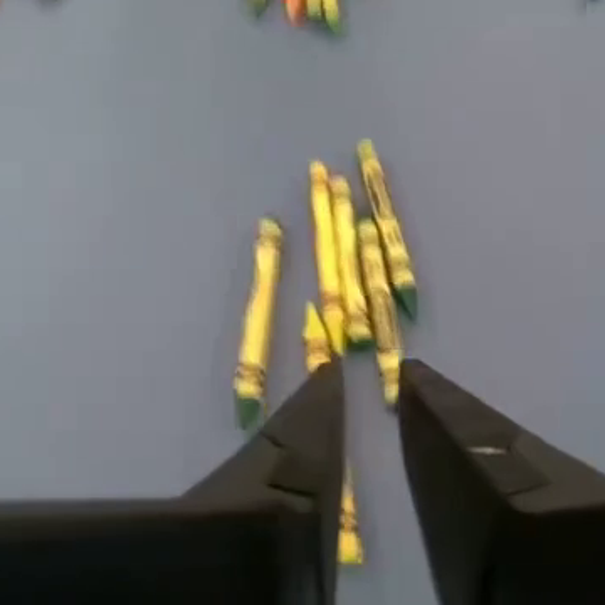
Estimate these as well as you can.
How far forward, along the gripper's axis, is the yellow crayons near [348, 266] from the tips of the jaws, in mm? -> It's 111 mm.
